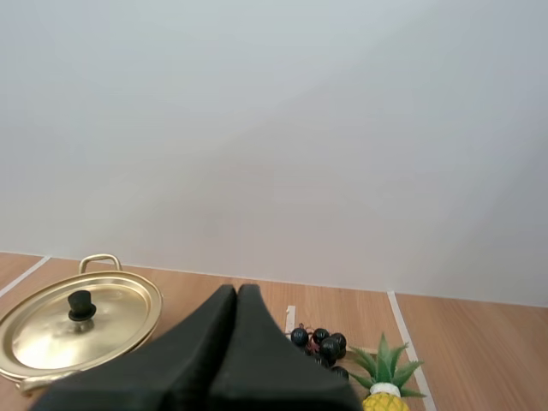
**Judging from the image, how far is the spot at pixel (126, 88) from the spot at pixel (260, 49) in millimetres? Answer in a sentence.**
The Euclidean distance from the spot at pixel (126, 88) to the spot at pixel (260, 49) measures 193 millimetres.

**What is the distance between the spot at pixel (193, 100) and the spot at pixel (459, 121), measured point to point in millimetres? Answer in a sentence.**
The distance from the spot at pixel (193, 100) to the spot at pixel (459, 121) is 354 millimetres.

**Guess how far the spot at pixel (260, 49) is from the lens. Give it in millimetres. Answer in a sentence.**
The spot at pixel (260, 49) lies at roughly 411 millimetres from the camera.

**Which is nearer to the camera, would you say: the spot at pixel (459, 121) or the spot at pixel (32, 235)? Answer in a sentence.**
Between the spot at pixel (459, 121) and the spot at pixel (32, 235), the lens is nearest to the spot at pixel (459, 121).

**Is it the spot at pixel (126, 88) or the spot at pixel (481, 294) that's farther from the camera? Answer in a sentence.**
Between the spot at pixel (126, 88) and the spot at pixel (481, 294), the more distant from the lens is the spot at pixel (481, 294).

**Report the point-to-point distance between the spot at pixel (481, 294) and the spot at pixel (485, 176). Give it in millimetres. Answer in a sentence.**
The distance separating the spot at pixel (481, 294) and the spot at pixel (485, 176) is roughly 223 millimetres.

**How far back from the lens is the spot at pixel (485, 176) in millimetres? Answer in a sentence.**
The camera depth at the spot at pixel (485, 176) is 463 millimetres.

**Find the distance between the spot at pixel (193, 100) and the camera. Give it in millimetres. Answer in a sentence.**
The distance from the camera to the spot at pixel (193, 100) comes out to 450 millimetres.

